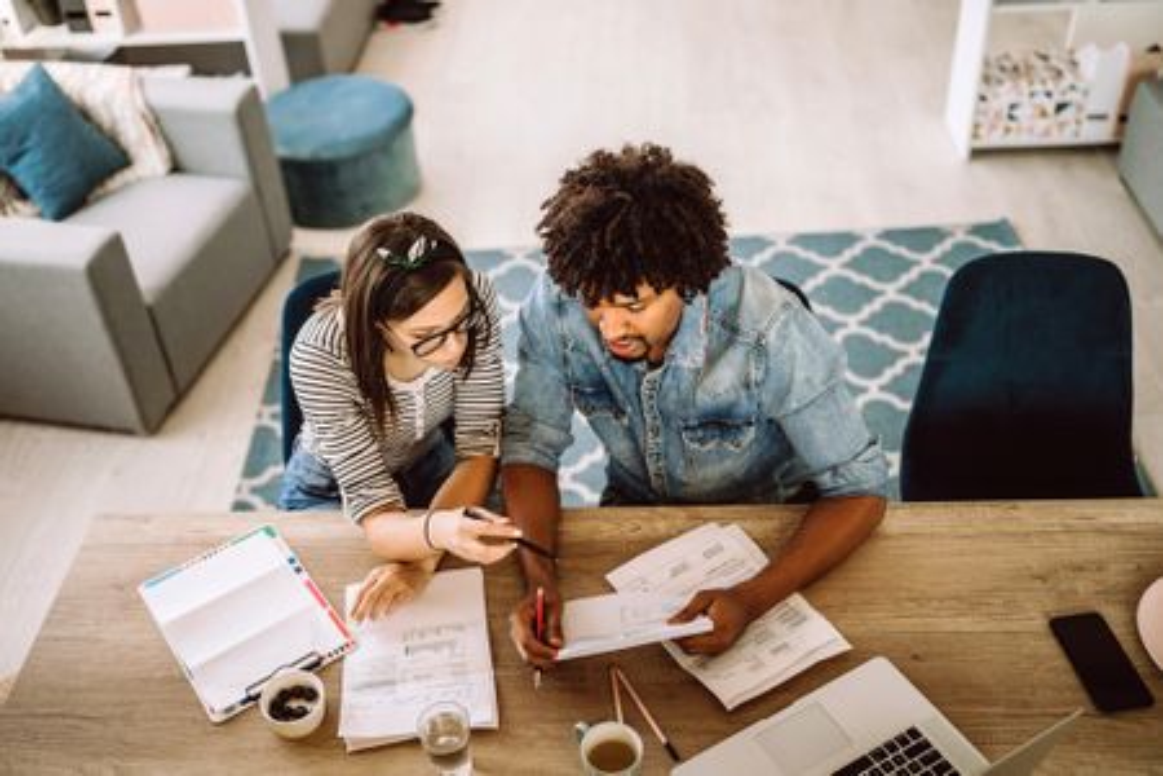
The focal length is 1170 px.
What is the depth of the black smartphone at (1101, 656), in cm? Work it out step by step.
Opposite edges: (1073, 613), (1129, 711)
Real size parallel to the image plane ≈ 14.9 cm
Size in the image = sqrt((1129 - 1073)^2 + (711 - 613)^2) = 113 px
Distance from the camera = focal length * real size / size in the image = 1170 * 14.9 / 113 = 154.3 cm
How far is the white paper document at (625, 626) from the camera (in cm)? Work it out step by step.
Opposite edges: (557, 651), (713, 626)
Real size parallel to the image plane ≈ 21.7 cm
Size in the image = sqrt((713 - 557)^2 + (651 - 626)^2) = 158 px
Distance from the camera = focal length * real size / size in the image = 1170 * 21.7 / 158 = 160.7 cm
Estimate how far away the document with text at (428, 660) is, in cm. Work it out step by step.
Opposite edges: (473, 567), (473, 729)
Real size parallel to the image plane ≈ 22.0 cm
Size in the image = 729 - 567 = 162 px
Distance from the camera = focal length * real size / size in the image = 1170 * 22.0 / 162 = 158.9 cm
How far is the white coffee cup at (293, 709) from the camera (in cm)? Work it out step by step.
Opposite edges: (292, 669), (292, 740)
Real size parallel to the image plane ≈ 9.2 cm
Size in the image = 740 - 669 = 71 px
Distance from the camera = focal length * real size / size in the image = 1170 * 9.2 / 71 = 151.6 cm
